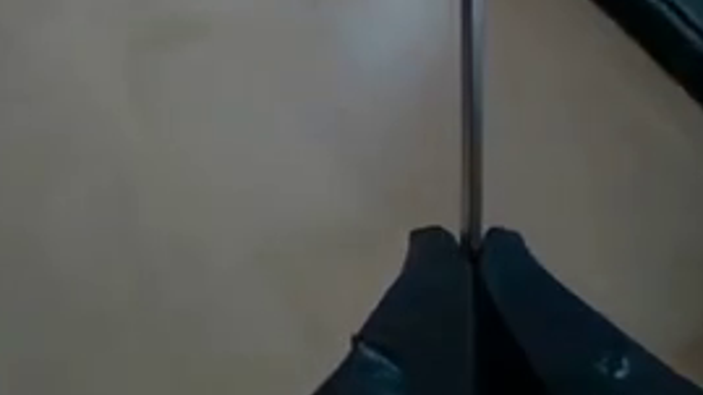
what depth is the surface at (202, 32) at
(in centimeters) The surface at (202, 32) sits about 30.2 cm away.
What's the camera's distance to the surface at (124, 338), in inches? Looks like 9.2 in.
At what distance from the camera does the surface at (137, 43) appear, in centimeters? Maybe 29.1 cm.
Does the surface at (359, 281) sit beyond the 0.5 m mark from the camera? nope
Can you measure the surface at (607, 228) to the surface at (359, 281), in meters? Looks like 0.099 m.
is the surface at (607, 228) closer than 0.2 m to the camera nope
